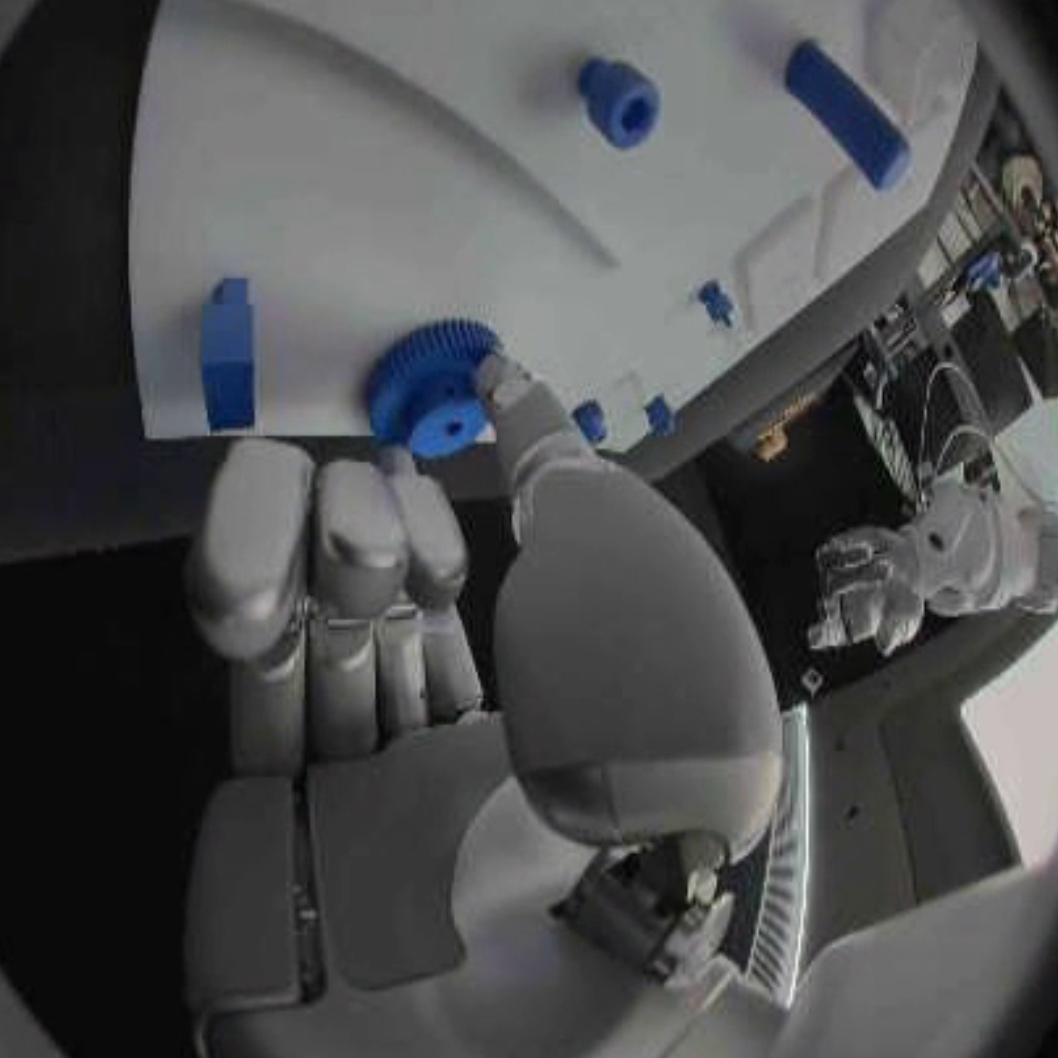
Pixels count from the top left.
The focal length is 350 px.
### I want to know how far the blue block at <232, 355> is from the camera.
about 63 millimetres

### In three-dimensional space, how far apart are the blue gear at <429, 387> and the blue block at <232, 355>?
about 68 millimetres

### Estimate the actual length of the blue block at <232, 355>.
about 32 millimetres

